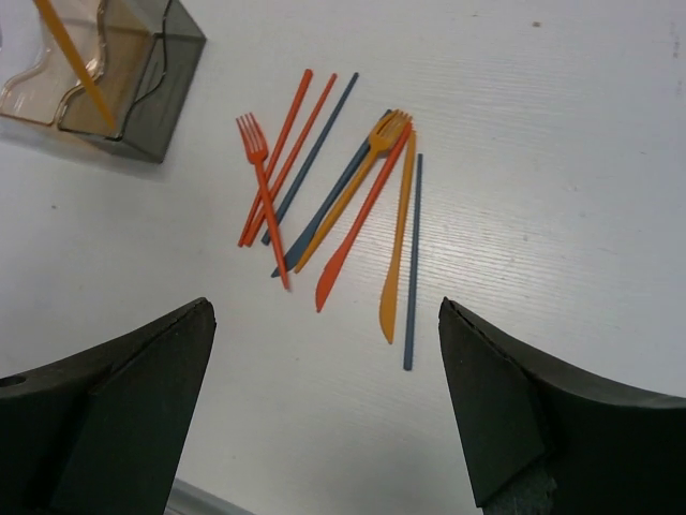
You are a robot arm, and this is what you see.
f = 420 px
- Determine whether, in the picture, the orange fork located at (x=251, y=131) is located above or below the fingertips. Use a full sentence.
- The orange fork located at (x=251, y=131) appears above the fingertips in the picture.
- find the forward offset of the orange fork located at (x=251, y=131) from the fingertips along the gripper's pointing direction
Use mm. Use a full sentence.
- Moving straight along its axis, the tool tip reaches the level of the orange fork located at (x=251, y=131) after 287 mm.
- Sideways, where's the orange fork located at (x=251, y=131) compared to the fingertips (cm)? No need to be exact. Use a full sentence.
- I need to move sideways to line up with the orange fork located at (x=251, y=131), and the move is 9 cm to the left.
